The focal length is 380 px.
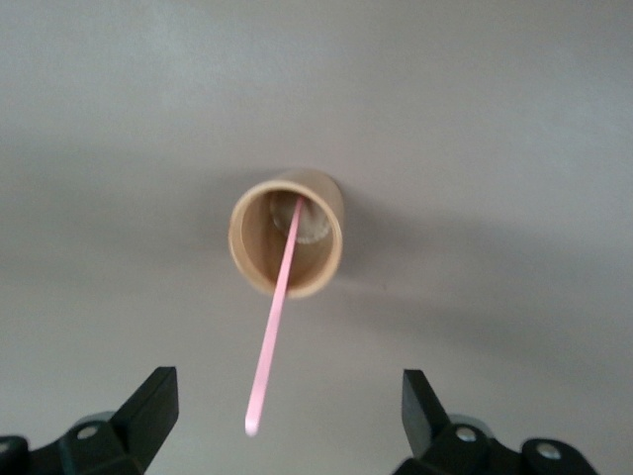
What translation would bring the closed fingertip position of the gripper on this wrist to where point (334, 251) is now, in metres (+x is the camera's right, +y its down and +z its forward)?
(0.022, -0.051, 0.107)

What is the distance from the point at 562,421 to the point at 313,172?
39.9 cm

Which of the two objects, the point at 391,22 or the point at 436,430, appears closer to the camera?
the point at 436,430

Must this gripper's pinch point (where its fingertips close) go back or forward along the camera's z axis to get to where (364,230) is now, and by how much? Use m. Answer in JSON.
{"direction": "forward", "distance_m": 0.227}

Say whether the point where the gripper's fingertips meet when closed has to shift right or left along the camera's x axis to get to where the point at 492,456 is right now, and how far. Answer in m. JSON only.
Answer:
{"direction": "right", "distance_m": 0.056}

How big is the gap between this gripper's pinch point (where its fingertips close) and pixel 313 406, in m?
0.319

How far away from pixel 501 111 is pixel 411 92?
85 millimetres

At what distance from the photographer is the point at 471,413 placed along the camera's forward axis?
1.438 ft

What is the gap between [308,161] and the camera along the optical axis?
14.82 inches

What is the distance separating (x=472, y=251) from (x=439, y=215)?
0.052 m

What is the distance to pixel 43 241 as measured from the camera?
1.377 feet

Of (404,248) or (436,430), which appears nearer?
(436,430)

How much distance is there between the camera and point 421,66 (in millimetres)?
347

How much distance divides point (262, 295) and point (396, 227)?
0.161m

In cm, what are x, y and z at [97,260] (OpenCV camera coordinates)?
(-24.6, 2.4, 42.1)

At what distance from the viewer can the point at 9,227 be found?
1.371ft

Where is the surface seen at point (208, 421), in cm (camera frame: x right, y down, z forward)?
(-13.6, 22.4, 46.8)

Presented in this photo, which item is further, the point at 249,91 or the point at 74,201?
the point at 74,201

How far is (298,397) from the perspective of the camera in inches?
17.69

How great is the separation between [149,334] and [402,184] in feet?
1.080

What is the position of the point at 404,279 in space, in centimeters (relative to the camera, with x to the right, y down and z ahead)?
(8.9, 4.2, 40.2)

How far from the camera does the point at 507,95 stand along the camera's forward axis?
13.71 inches

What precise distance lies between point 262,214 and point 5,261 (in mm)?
319

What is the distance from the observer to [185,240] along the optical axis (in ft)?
1.338

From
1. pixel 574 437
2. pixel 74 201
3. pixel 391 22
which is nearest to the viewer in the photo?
pixel 391 22

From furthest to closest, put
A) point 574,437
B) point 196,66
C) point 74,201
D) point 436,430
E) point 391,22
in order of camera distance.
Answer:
point 574,437, point 74,201, point 196,66, point 391,22, point 436,430

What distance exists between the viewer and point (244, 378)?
17.61 inches
